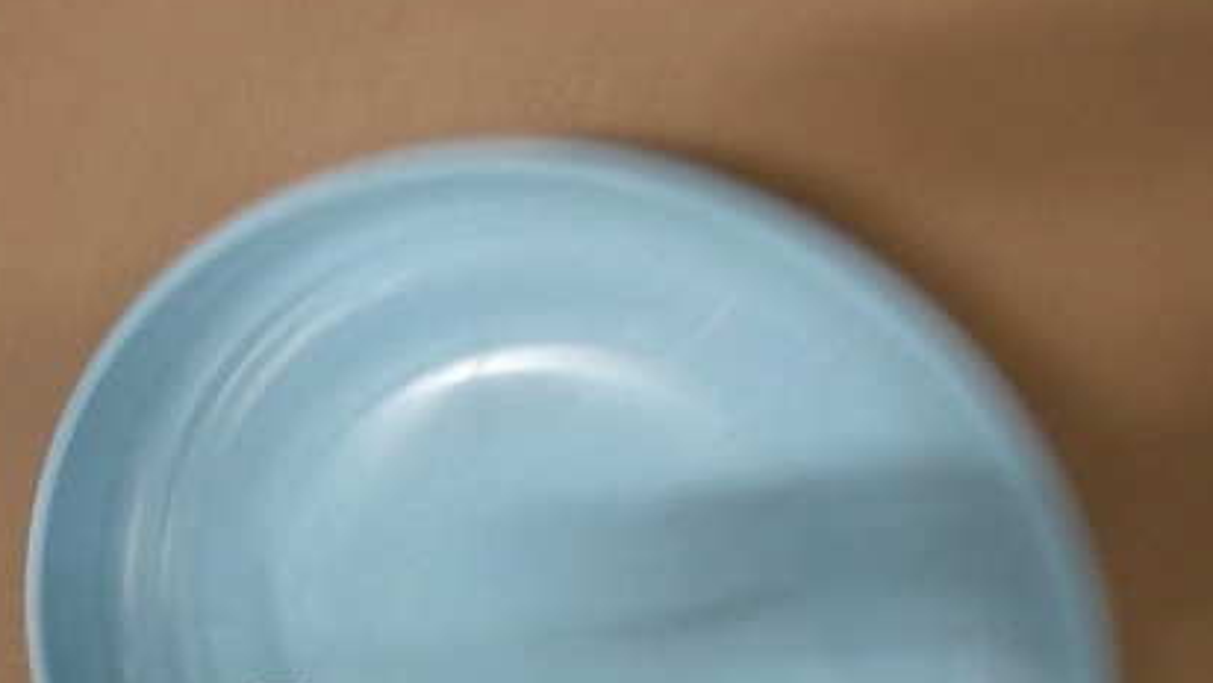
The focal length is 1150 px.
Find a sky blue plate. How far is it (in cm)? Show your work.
Pixel: (596, 404)
Edge pixels: (27, 582), (1099, 582)
Apparent span = 1099 - 27 = 1072 px
True span ≈ 19.3 cm
Distance = focal length × true span / apparent span = 1150 × 19.3 / 1072 = 20.7 cm
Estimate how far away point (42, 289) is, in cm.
22.8
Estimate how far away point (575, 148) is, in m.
0.206
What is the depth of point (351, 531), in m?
0.224
